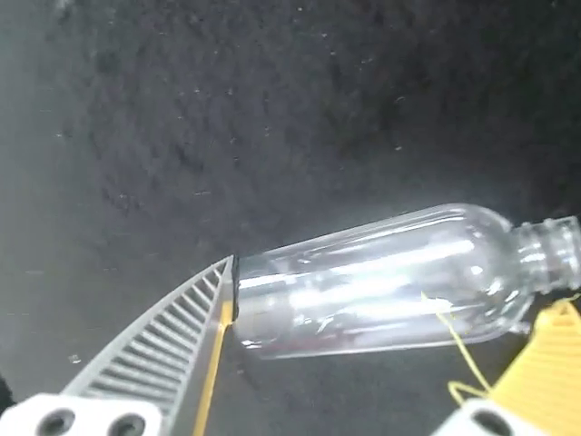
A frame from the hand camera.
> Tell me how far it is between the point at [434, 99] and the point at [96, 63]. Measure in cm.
Approximately 18.0 cm.
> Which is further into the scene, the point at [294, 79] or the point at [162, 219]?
The point at [162, 219].
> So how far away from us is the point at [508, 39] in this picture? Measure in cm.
Approximately 12.1 cm.
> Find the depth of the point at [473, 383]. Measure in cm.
Approximately 15.2 cm.
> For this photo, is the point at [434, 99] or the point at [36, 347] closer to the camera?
The point at [434, 99].
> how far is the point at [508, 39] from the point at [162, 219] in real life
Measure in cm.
Approximately 17.3 cm.
